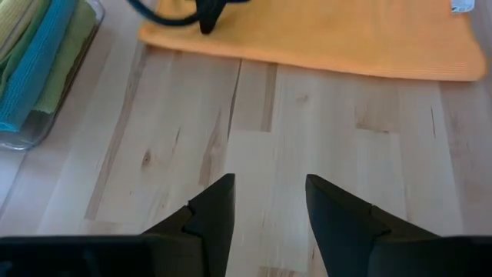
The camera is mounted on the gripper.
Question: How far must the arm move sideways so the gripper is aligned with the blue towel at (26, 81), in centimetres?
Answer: Left by 23.9 centimetres.

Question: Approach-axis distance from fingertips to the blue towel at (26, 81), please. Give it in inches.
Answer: About 6.3 inches.

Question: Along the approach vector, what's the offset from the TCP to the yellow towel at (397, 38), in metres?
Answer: About 0.219 metres.

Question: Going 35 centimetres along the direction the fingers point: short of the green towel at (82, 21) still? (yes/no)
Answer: No.

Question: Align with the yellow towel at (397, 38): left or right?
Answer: Right.

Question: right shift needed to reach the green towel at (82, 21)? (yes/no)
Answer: No.

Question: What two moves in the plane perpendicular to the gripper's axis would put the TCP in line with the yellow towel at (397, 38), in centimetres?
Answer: Right by 16.5 centimetres / up by 6.9 centimetres.

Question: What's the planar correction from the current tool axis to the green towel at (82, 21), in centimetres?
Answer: Left by 22.2 centimetres / up by 9.1 centimetres.

